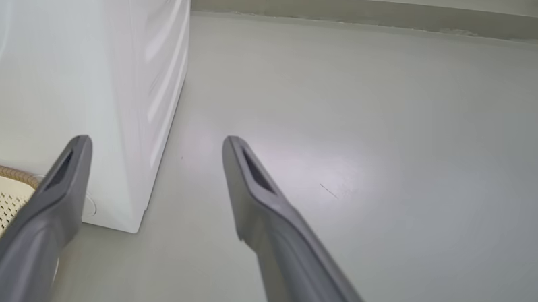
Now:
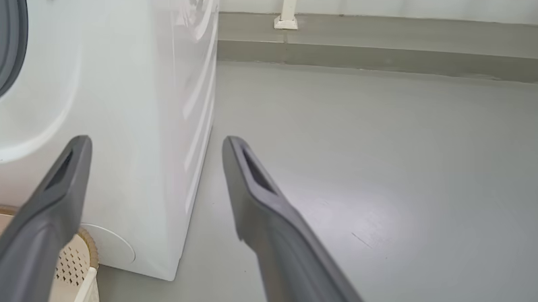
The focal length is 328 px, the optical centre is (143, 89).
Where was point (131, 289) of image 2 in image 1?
[91, 241]
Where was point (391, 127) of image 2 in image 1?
[366, 80]
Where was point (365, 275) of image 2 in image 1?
[331, 225]
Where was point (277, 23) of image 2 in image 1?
out of view
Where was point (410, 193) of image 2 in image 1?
[381, 146]
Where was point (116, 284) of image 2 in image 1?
[77, 237]
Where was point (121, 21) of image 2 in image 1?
out of view
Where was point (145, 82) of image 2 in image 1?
[91, 7]
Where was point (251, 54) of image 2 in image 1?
[230, 5]
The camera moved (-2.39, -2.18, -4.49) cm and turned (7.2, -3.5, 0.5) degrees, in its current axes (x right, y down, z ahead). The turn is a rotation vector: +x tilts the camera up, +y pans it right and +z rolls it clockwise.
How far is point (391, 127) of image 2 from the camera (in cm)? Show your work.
Same point in image 1: (366, 80)
Lens distortion: too large to triangulate
Estimated depth ≈ 71.9 cm
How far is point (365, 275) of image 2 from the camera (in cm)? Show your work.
Same point in image 1: (331, 225)
Lens distortion: too large to triangulate
Estimated depth ≈ 46.4 cm
